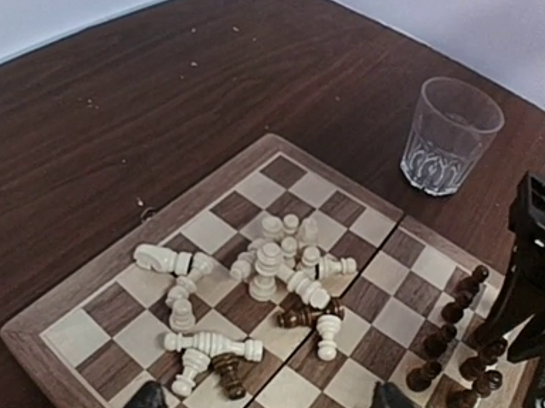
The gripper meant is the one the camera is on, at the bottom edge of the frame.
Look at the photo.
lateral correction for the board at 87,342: left
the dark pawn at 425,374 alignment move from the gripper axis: right 9.4 cm, down 14.0 cm
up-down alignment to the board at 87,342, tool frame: down 12.5 cm
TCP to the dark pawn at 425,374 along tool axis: 12.0 cm
